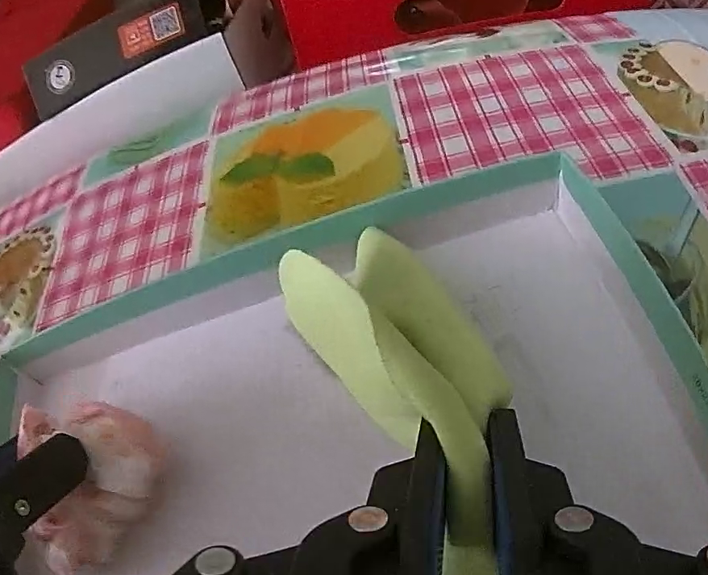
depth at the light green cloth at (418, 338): 12.3 cm.
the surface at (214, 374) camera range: 19.8 cm.
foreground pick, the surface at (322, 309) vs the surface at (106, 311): The surface at (322, 309).
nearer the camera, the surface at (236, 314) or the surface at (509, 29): The surface at (236, 314).
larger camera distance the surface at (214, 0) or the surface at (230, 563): The surface at (214, 0).
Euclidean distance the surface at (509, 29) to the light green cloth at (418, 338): 27.5 cm.
